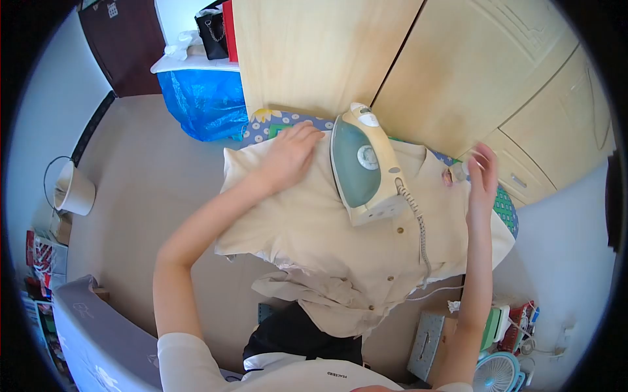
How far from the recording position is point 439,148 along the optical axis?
44.4cm

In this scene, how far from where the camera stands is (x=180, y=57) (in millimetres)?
472

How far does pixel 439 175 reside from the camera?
1.376 ft

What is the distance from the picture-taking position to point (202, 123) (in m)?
0.71

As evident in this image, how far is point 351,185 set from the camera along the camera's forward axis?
13.24 inches

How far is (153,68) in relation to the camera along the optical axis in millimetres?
474

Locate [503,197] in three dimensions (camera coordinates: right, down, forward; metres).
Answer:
(0.628, -0.012, 0.442)

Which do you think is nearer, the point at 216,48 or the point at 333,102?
the point at 333,102

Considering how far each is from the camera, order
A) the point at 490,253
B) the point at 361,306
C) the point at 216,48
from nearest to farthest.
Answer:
1. the point at 490,253
2. the point at 361,306
3. the point at 216,48

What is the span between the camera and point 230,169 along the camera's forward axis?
33.4cm

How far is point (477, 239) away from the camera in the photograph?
22.9 cm

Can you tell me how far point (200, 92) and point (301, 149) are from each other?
0.61 metres

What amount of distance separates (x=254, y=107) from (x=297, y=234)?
0.34 meters

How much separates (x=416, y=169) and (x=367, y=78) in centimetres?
23.5

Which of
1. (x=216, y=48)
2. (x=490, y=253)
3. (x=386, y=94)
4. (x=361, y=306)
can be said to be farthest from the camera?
(x=216, y=48)

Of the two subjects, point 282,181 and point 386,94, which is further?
point 386,94

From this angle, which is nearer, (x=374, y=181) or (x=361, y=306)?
(x=374, y=181)

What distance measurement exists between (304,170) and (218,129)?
602 mm

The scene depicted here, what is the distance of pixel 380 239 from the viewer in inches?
13.74

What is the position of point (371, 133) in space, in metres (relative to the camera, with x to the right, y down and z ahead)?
(0.090, -0.105, 0.292)

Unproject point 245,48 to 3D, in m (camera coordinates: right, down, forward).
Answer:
(-0.131, -0.293, 0.288)

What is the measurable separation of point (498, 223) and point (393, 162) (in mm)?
486

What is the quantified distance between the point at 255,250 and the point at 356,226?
7.02 inches
